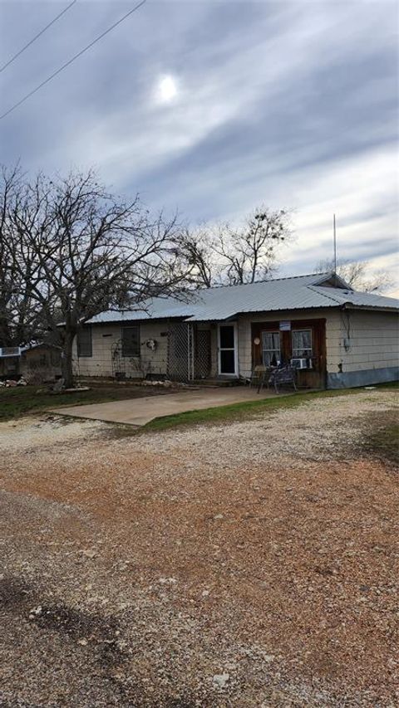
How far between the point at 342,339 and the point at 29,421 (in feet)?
27.7

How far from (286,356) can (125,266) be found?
531 centimetres

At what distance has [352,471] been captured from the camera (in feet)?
17.9

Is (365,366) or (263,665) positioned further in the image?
(365,366)

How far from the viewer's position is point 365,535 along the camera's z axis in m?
3.81

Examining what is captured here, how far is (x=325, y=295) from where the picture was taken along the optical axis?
14.8 metres

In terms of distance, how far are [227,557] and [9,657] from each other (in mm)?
1528

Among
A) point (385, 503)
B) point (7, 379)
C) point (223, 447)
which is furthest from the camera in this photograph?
point (7, 379)

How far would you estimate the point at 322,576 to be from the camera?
3.25 m

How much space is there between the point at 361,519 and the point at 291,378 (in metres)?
9.76

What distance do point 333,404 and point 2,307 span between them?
9.73 m

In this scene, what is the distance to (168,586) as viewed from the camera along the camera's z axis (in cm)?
324

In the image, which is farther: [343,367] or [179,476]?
[343,367]

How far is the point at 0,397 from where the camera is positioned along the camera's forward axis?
50.6 feet

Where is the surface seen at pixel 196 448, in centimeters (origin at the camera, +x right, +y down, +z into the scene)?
(-4, 128, 701)

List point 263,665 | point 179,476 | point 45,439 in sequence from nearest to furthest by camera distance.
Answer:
point 263,665 → point 179,476 → point 45,439

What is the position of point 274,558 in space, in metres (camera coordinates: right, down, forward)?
(0.51, 1.39, 3.53)

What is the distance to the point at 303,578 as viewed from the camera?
128 inches

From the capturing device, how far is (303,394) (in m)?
13.0

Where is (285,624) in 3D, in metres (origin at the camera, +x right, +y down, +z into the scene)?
(0.46, 1.44, 2.77)

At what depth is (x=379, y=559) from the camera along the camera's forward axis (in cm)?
344

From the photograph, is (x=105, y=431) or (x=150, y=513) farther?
(x=105, y=431)

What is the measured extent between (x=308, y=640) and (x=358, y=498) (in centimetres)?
219
